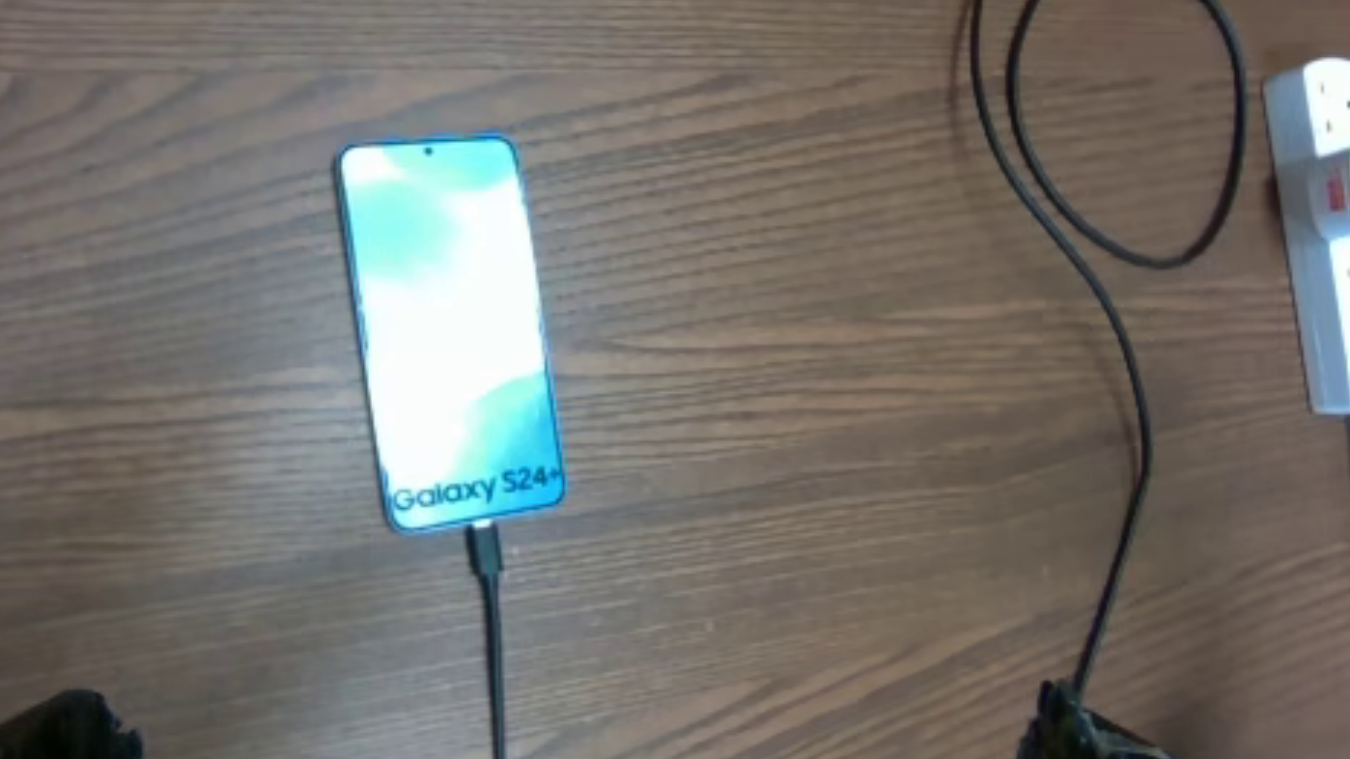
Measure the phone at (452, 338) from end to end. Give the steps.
Actual span ≈ 15.6 cm
Edge pixels: (424, 141), (478, 520)
Span in pixels = √((478 − 424)² + (520 − 141)²) = 383 px
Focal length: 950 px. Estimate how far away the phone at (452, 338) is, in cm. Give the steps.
Distance = focal length × actual span / span in pixels = 950 × 15.6 / 383 = 38.7 cm
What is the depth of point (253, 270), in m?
0.369
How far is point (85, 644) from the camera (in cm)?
34.5
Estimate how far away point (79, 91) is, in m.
0.351
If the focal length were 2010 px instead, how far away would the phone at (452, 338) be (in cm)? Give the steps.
Distance = focal length × actual span / span in pixels = 2010 × 15.6 / 383 = 81.9 cm
